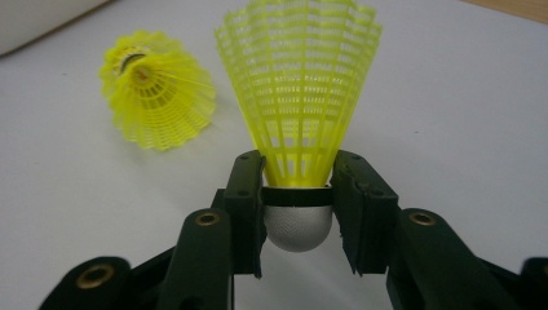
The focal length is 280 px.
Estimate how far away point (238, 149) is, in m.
0.188
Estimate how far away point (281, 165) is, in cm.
9.8
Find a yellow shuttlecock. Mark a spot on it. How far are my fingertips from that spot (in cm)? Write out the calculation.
Where the fingertips would meet: pixel (295, 171), depth ≈ 11.2 cm
Yellow shuttlecock: pixel (158, 91), depth ≈ 20.7 cm
Forward = object depth - fingertip depth = 20.7 - 11.2 = 9.5 cm
Right of the fingertips ≈ -9.4 cm
Down from the fingertips ≈ -5.4 cm
Straight-line distance = √(forward² + right² + down²) = √(9.5² + (-9.4)² + (-5.4)²) = 14.4 cm
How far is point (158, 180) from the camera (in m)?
0.180
